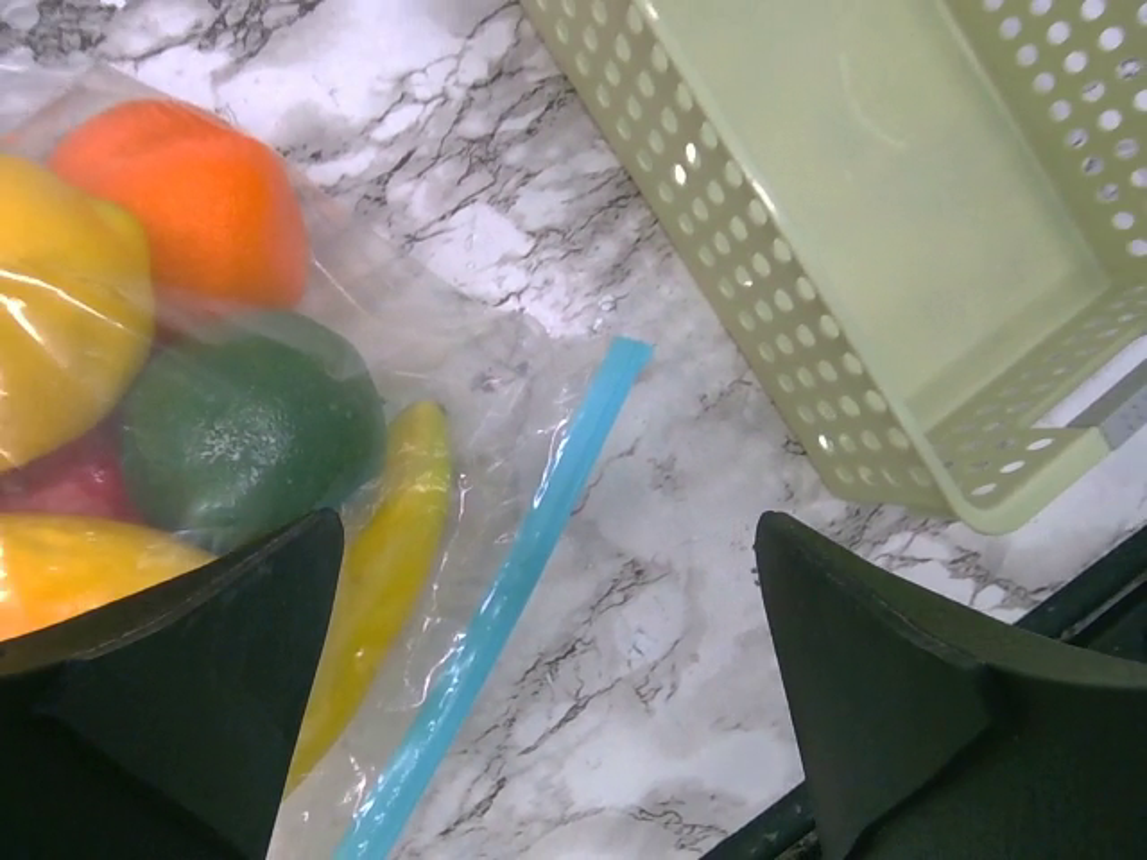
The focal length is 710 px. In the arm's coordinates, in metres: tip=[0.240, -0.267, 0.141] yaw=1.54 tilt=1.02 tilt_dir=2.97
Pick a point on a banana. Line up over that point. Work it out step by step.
Banana: at (386, 556)
Spot straight below the gripper: (488, 528)
Gap right in the picture ≈ -0.036 m
Gap up in the picture ≈ -0.009 m
Picture right, in the arm's axes = (cos(yaw), sin(yaw)) = (cos(1.54), sin(1.54)) = (0.031, 1.000)
Picture up, in the arm's axes = (-sin(yaw), cos(yaw)) = (-1.000, 0.031)
Move = gap right × picture right + gap up × picture up = -0.036 × (0.031, 1.000) + (-0.009) × (-1.000, 0.031) = (0.008, -0.036) m
Target = tip + move = (0.240, -0.267) + (0.008, -0.036) = (0.248, -0.303) m
Length of the move = √(0.008² + (-0.036)²) = 0.037 m
Lined up already (within 0.02 m)? 0.037 ≥ 0.02, so no
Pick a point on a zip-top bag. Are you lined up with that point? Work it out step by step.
Zip-top bag: at (457, 341)
Spot straight below the gripper: (488, 528)
Gap right in the picture ≈ -0.013 m
Gap up in the picture ≈ 0.073 m
Picture right, in the arm's axes = (cos(yaw), sin(yaw)) = (cos(1.54), sin(1.54)) = (0.031, 1.000)
Picture up, in the arm's axes = (-sin(yaw), cos(yaw)) = (-1.000, 0.031)
Move = gap right × picture right + gap up × picture up = -0.013 × (0.031, 1.000) + 0.073 × (-1.000, 0.031) = (-0.073, -0.011) m
Target = tip + move = (0.240, -0.267) + (-0.073, -0.011) = (0.167, -0.278) m
Length of the move = √((-0.073)² + (-0.011)²) = 0.074 m
Lined up (within 0.02 m)? 0.074 ≥ 0.02, so no
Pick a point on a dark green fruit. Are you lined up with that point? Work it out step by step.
Dark green fruit: at (215, 404)
Spot straight below the gripper: (488, 528)
Gap right in the picture ≈ -0.075 m
Gap up in the picture ≈ 0.029 m
Picture right, in the arm's axes = (cos(yaw), sin(yaw)) = (cos(1.54), sin(1.54)) = (0.031, 1.000)
Picture up, in the arm's axes = (-sin(yaw), cos(yaw)) = (-1.000, 0.031)
Move = gap right × picture right + gap up × picture up = -0.075 × (0.031, 1.000) + 0.029 × (-1.000, 0.031) = (-0.031, -0.074) m
Target = tip + move = (0.240, -0.267) + (-0.031, -0.074) = (0.209, -0.341) m
Length of the move = √((-0.031)² + (-0.074)²) = 0.080 m
Lined up (within 0.02 m)? 0.080 ≥ 0.02, so no
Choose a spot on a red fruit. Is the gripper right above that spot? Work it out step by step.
Red fruit: at (72, 488)
Spot straight below the gripper: (488, 528)
Gap right in the picture ≈ -0.101 m
Gap up in the picture ≈ 0.008 m
Picture right, in the arm's axes = (cos(yaw), sin(yaw)) = (cos(1.54), sin(1.54)) = (0.031, 1.000)
Picture up, in the arm's axes = (-sin(yaw), cos(yaw)) = (-1.000, 0.031)
Move = gap right × picture right + gap up × picture up = -0.101 × (0.031, 1.000) + 0.008 × (-1.000, 0.031) = (-0.011, -0.101) m
Target = tip + move = (0.240, -0.267) + (-0.011, -0.101) = (0.229, -0.368) m
Length of the move = √((-0.011)² + (-0.101)²) = 0.102 m
Lined up (within 0.02 m)? 0.102 ≥ 0.02, so no
